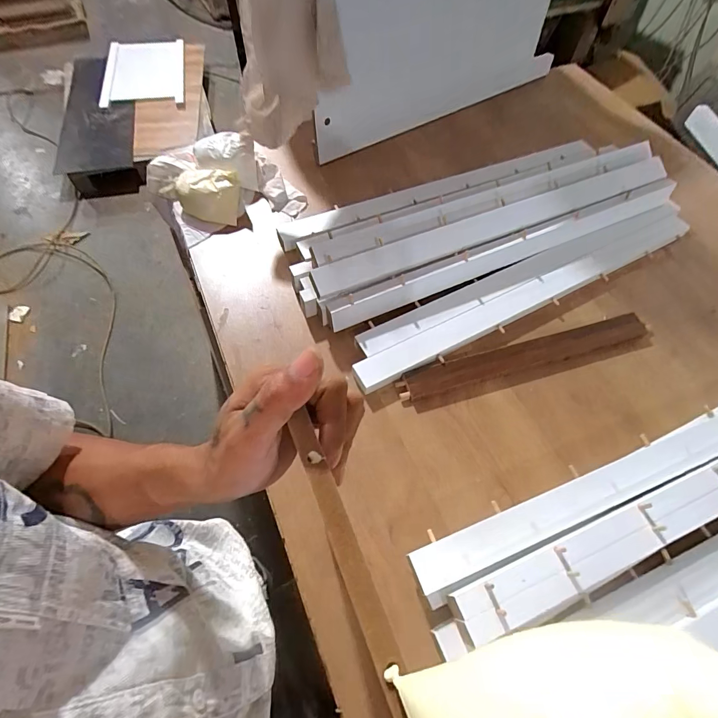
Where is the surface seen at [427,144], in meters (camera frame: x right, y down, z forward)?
(0.175, -0.548, 1.002)

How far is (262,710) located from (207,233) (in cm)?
74.6

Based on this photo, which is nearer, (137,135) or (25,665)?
(25,665)

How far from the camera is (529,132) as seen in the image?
113.5 cm

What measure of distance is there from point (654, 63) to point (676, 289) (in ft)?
6.849

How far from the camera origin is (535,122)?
1.130m

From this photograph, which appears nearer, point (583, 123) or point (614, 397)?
point (614, 397)

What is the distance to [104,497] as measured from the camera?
0.961 feet

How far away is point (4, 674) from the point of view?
0.169 meters

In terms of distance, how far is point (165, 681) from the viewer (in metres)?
0.242

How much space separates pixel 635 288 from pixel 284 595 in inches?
35.00

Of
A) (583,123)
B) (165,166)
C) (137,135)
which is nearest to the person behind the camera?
(165,166)

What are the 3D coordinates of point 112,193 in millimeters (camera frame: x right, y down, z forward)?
(-1270, -851, 2009)

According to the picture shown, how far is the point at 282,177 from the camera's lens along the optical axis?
85.4 centimetres

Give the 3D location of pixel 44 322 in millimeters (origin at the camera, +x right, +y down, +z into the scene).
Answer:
(-1374, -158, 1700)

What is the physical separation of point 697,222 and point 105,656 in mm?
1173

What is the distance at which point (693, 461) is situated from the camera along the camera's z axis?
0.551 metres

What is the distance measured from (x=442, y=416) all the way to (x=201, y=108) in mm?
2517

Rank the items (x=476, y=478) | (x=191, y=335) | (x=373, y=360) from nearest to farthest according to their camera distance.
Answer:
(x=476, y=478), (x=373, y=360), (x=191, y=335)

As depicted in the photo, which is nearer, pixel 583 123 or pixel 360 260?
pixel 360 260

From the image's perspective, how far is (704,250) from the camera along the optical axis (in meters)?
0.822

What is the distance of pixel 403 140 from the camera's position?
1.014m

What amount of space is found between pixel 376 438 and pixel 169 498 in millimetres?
359
